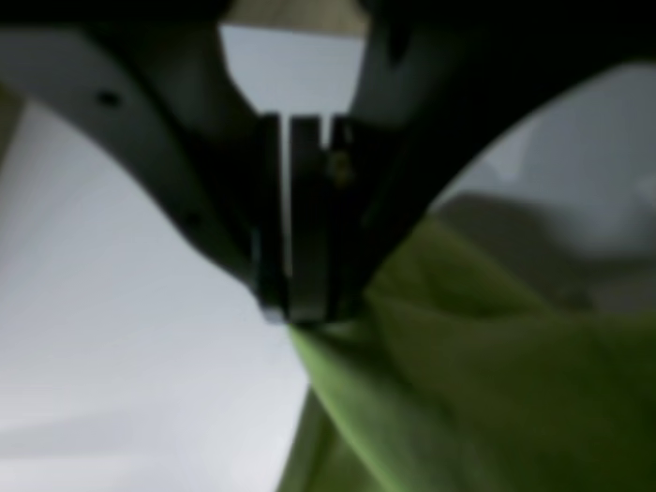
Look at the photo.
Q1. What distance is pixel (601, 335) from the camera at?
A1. Approx. 4.6 inches.

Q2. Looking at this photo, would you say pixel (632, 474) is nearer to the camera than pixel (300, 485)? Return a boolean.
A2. True

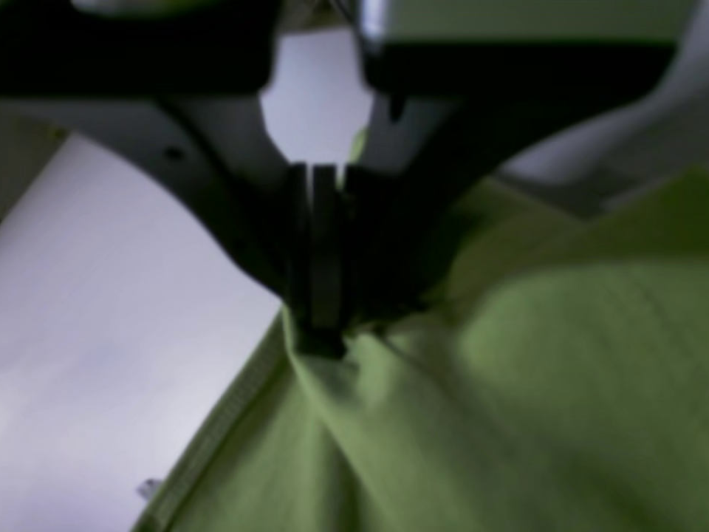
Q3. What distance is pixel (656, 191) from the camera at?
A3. Approx. 3.5 inches.

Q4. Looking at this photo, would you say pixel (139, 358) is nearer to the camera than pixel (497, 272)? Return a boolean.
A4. False

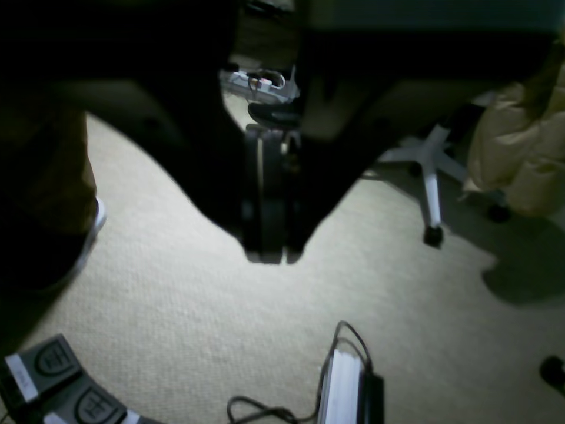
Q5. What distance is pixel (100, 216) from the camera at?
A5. Approx. 34.3 inches.

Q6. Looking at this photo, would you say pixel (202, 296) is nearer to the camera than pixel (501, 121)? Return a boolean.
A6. True

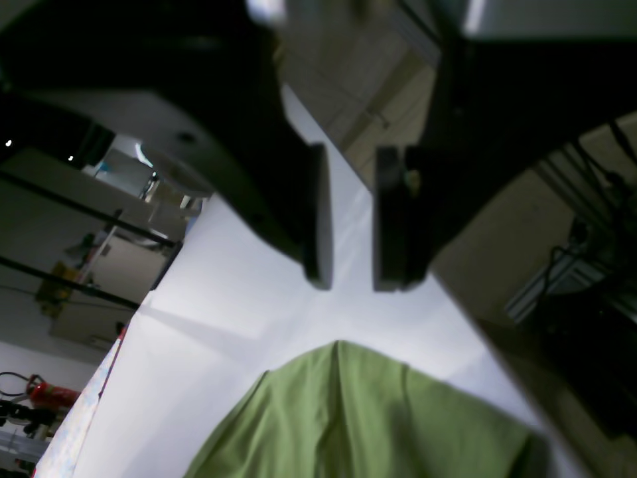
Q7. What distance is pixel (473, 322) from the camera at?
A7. Approx. 6.3 inches.

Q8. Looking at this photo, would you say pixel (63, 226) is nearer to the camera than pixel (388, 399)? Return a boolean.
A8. False

